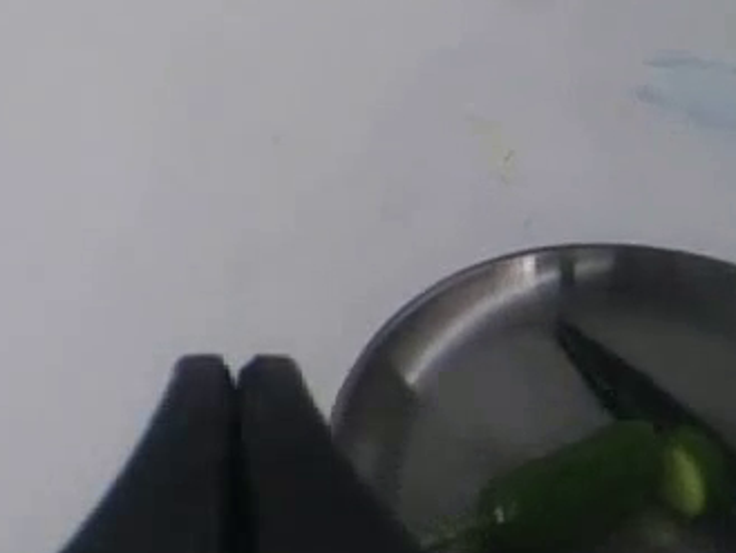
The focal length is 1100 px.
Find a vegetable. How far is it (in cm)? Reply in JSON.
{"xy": [564, 500], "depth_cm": 34.3}
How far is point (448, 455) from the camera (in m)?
0.366
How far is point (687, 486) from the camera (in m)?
0.353
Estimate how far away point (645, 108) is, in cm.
52.2
